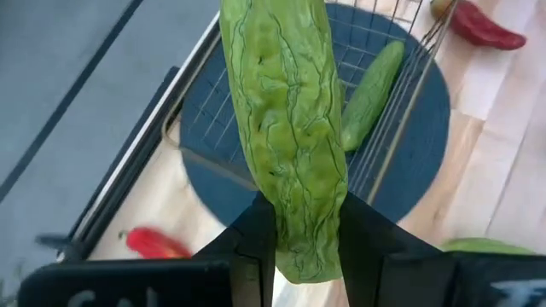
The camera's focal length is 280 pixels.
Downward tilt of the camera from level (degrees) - 70 degrees
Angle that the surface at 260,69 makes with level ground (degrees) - 25 degrees
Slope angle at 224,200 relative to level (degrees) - 0 degrees
